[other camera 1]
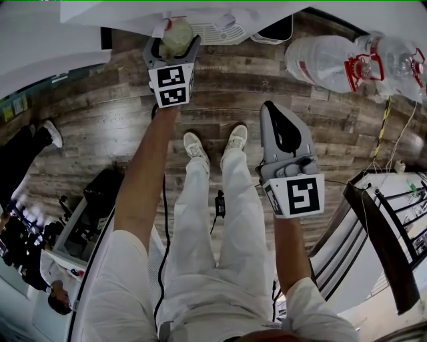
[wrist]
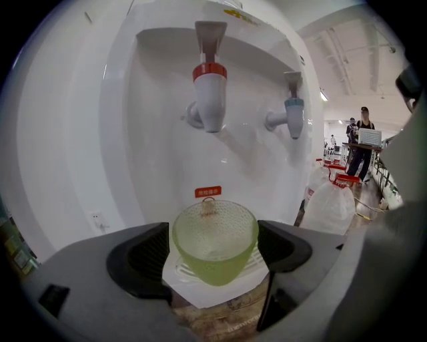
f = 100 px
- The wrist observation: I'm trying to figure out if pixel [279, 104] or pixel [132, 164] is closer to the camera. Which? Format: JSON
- {"answer": "pixel [132, 164]"}
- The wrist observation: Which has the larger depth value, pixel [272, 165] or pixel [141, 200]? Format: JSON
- {"answer": "pixel [272, 165]"}
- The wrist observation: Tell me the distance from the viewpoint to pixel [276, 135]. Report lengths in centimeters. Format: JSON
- {"answer_cm": 15.0}
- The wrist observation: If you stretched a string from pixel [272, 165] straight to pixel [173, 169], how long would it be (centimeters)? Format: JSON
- {"answer_cm": 15.9}
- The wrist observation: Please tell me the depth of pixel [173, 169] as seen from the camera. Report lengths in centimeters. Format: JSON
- {"answer_cm": 11.3}
